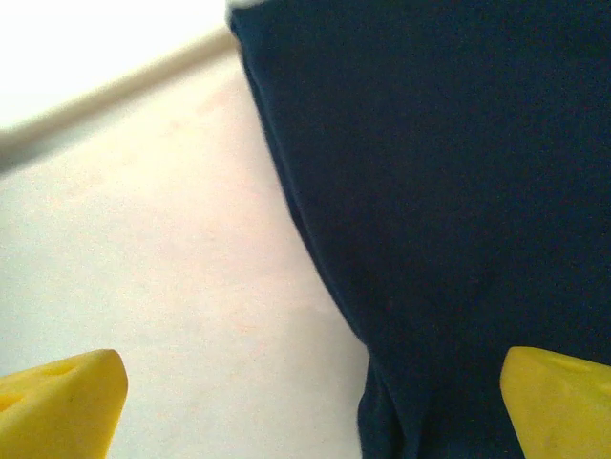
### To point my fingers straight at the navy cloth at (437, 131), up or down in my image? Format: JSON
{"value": "up"}

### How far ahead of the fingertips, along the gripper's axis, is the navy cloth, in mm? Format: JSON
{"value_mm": 93}

